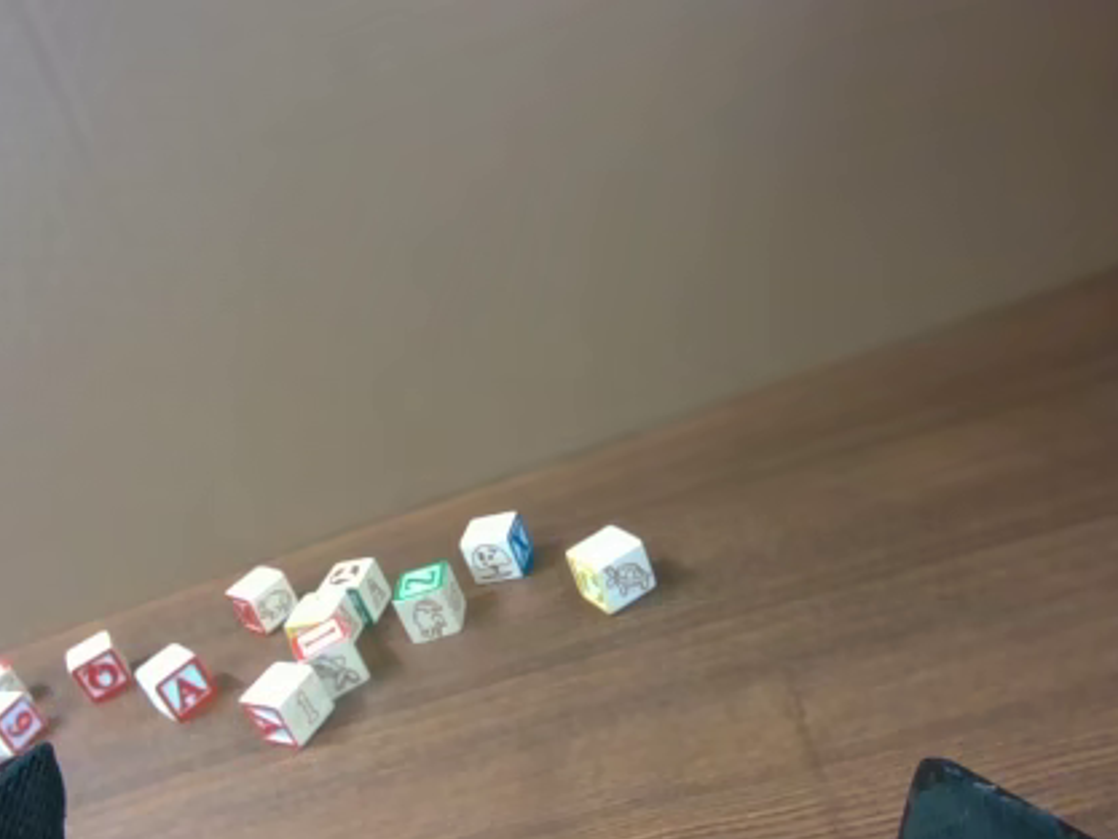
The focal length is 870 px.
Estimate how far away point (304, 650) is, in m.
0.471
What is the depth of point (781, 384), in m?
0.616
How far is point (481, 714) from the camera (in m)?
0.417
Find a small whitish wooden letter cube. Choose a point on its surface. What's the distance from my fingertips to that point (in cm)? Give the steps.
Where the fingertips would meet: pixel (480, 799), depth ≈ 9.5 cm
Small whitish wooden letter cube: pixel (607, 558), depth ≈ 44.5 cm
Forward = object depth − fingertip depth = 44.5 − 9.5 = 35.0 cm
Right of the fingertips ≈ 6.4 cm
Down from the fingertips ≈ 0.5 cm
Distance = √(forward² + right² + down²) = √(35.0² + 6.4² + 0.5²) = 35.6 cm
